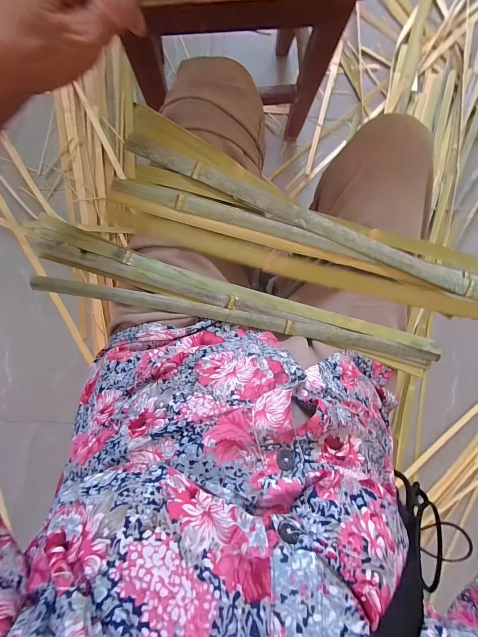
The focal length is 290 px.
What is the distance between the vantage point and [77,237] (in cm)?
29.7

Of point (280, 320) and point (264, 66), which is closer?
point (280, 320)

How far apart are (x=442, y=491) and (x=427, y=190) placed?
2.980 ft

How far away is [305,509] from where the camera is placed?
0.191 metres

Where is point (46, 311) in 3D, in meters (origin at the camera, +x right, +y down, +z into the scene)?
(-0.515, -0.018, 0.780)

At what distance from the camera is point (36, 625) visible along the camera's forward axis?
13.3 centimetres

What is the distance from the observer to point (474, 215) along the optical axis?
0.753 meters

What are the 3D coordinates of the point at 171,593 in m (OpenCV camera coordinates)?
(-0.034, 0.139, 0.147)

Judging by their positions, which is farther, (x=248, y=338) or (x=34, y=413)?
(x=34, y=413)

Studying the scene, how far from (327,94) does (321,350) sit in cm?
70.1

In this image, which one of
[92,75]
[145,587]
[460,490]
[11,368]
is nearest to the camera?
[145,587]

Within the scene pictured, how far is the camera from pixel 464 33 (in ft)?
2.269

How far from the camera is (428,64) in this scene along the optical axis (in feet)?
2.331

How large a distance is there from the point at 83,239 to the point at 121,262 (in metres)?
0.045

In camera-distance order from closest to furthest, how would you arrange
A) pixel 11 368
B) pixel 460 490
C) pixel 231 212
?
pixel 231 212 < pixel 11 368 < pixel 460 490

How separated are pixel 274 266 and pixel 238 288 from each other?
0.054 m

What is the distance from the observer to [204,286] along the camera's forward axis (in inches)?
12.29

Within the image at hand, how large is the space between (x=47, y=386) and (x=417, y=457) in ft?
3.465

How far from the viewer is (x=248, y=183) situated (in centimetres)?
30.6

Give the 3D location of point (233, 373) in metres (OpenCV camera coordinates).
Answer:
(-0.005, 0.047, 0.249)

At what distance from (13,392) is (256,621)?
824 millimetres

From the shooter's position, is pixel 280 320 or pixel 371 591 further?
pixel 280 320

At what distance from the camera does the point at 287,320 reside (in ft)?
1.042
